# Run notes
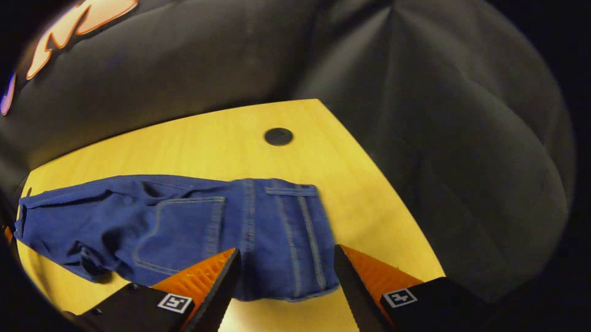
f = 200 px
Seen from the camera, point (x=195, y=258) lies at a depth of 0.158 m.
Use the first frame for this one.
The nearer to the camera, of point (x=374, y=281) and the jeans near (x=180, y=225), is point (x=374, y=281).
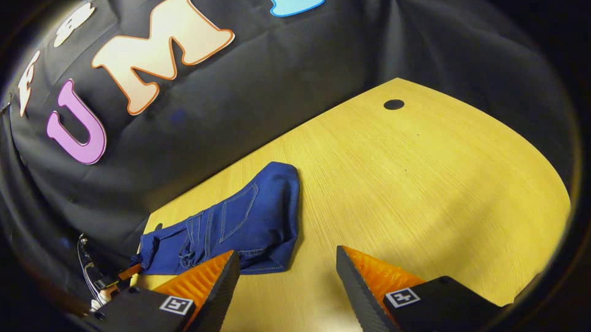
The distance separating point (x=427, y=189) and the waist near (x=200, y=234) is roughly 0.466 m.
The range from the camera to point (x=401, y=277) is 0.087 m.
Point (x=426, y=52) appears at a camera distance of 0.534 m.
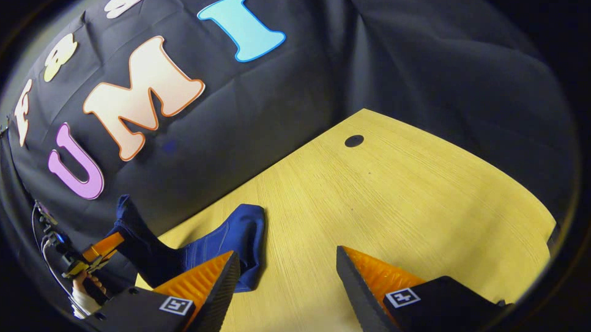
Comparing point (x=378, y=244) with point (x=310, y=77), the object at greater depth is point (x=310, y=77).
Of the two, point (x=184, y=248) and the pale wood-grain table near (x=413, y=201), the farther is point (x=184, y=248).
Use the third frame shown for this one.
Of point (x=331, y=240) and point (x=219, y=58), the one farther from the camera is point (x=219, y=58).
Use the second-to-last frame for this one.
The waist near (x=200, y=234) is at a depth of 0.386 m.
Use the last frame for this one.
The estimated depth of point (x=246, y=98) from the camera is 0.544 m.
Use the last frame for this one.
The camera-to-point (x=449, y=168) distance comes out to 0.297 m.
